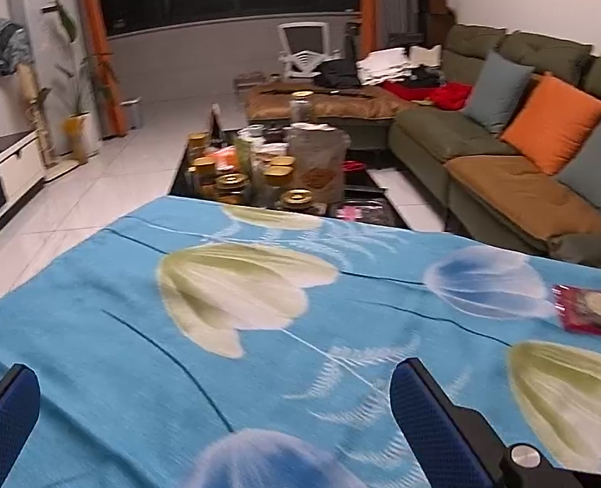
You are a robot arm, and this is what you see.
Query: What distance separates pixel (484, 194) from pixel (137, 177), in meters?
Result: About 2.20m.
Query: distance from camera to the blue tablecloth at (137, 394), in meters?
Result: About 0.26m.
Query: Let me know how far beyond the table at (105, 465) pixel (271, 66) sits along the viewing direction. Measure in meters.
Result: Approximately 4.38m.
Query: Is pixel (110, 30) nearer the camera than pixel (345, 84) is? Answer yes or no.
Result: No
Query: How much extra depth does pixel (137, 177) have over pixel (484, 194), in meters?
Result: 1.31m.
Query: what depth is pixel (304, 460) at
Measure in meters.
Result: I'd estimate 0.22m.
